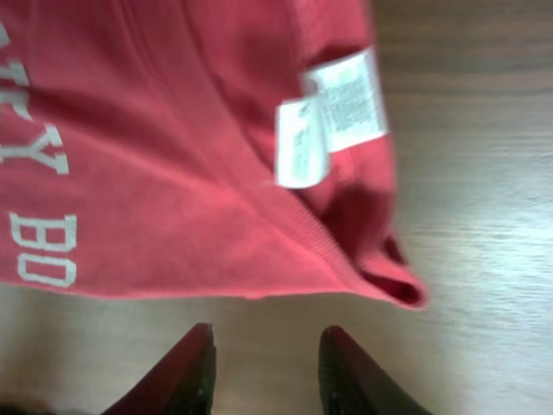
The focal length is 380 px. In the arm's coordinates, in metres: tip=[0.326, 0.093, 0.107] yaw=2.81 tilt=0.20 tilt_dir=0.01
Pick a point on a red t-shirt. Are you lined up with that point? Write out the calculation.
Red t-shirt: at (89, 107)
Going straight down, the gripper lands at: (305, 184)
Error right in the image ≈ -0.111 m
Error up in the image ≈ 0.030 m
Image right, in the arm's axes = (cos(yaw), sin(yaw)) = (cos(2.81), sin(2.81)) = (-0.946, 0.326)
Image up, in the arm's axes = (-sin(yaw), cos(yaw)) = (-0.326, -0.946)
Move = error right × image right + error up × image up = -0.111 × (-0.946, 0.326) + 0.030 × (-0.326, -0.946) = (0.095, -0.065) m
Goal = tip + move = (0.326, 0.093) + (0.095, -0.065) = (0.421, 0.028) m
Length of the move = √(0.095² + (-0.065)²) = 0.115 m
Lined up (within 0.02 m)? 0.115 ≥ 0.02, so no
